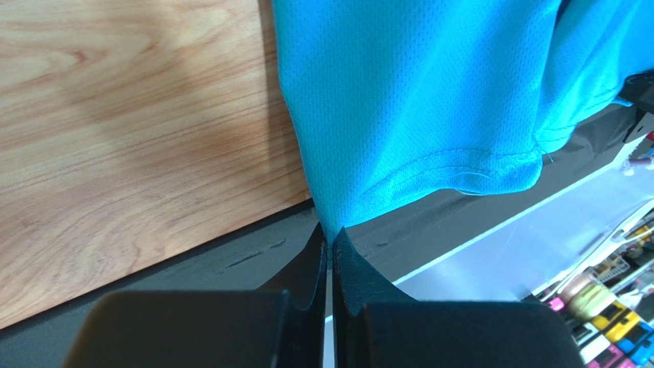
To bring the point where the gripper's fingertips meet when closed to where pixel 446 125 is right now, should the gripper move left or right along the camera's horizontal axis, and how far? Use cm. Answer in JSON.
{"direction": "right", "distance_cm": 4.9}

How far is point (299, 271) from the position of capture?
0.295 ft

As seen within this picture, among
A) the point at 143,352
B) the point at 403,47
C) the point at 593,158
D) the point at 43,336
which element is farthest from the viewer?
the point at 593,158

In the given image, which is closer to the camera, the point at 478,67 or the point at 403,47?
the point at 403,47

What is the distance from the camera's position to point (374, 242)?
0.640ft

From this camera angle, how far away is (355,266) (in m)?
0.10

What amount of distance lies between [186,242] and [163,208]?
22 mm

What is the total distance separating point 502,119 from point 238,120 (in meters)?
0.11

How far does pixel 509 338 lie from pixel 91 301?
0.15 m

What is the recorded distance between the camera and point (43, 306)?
0.12m

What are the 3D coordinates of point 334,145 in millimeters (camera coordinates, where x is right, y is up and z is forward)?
(1, 14, 116)

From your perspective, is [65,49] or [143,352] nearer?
[143,352]

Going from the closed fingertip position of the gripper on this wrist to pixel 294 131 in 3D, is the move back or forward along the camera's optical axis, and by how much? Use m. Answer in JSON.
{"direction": "back", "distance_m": 0.030}

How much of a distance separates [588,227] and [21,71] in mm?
594

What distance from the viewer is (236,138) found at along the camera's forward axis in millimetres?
110

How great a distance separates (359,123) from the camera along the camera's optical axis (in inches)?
4.45

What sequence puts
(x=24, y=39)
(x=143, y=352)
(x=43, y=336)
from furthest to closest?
(x=43, y=336) → (x=24, y=39) → (x=143, y=352)

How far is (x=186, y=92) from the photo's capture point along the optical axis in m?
0.09

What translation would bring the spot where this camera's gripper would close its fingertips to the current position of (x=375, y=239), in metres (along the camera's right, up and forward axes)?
(0.026, -0.011, 0.044)

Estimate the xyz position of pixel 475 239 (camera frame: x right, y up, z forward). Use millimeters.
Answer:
(119, -43, 272)

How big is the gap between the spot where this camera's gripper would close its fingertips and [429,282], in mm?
174

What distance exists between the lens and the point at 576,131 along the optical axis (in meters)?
0.23

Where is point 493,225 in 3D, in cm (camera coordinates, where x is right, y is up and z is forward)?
(13.1, -3.1, 26.8)

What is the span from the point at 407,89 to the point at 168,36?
0.07 metres

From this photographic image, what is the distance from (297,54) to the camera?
0.10 metres

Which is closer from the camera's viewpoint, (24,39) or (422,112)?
(24,39)

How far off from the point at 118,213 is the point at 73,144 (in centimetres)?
2.8
